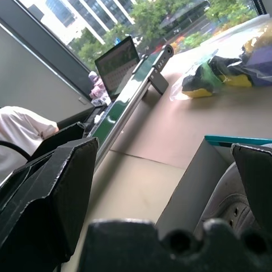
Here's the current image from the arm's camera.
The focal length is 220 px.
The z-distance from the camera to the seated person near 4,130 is 1.038m.
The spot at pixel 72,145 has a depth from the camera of 0.084m.
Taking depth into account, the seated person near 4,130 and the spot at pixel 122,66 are 0.606m apart.
